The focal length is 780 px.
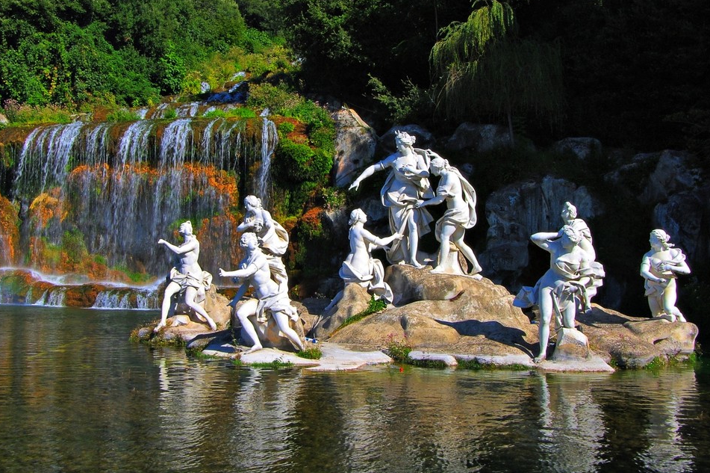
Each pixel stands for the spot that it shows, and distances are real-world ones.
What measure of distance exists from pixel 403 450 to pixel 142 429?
282cm

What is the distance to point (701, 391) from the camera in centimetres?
1093

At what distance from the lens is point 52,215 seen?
27.3 m

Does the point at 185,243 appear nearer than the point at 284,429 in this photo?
No

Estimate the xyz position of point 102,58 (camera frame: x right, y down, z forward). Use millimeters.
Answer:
(-12714, -8952, 39399)

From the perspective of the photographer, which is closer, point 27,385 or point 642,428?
point 642,428

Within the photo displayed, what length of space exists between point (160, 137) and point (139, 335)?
502 inches

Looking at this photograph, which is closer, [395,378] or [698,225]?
[395,378]

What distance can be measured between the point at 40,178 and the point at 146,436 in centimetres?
2181

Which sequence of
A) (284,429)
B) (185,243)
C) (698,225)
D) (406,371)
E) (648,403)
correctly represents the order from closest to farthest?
(284,429)
(648,403)
(406,371)
(185,243)
(698,225)

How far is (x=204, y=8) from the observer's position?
51.8 metres

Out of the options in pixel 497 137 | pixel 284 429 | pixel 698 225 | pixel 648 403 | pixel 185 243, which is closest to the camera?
pixel 284 429

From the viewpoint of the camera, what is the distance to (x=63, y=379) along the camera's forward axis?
36.7 feet

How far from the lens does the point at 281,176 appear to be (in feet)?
85.5

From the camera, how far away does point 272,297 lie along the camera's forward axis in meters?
12.4

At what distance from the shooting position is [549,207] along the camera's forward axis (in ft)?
73.4

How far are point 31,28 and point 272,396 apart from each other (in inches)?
1334

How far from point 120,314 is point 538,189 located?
12092 millimetres

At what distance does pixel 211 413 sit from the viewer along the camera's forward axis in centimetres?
901

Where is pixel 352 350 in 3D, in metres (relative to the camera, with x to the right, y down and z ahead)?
(-0.04, 1.94, 13.40)

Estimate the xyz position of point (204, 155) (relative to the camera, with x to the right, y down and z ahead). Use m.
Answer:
(-5.09, -2.75, 26.45)

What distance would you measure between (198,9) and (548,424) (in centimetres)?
4765

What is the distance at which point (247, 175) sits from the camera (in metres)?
26.3
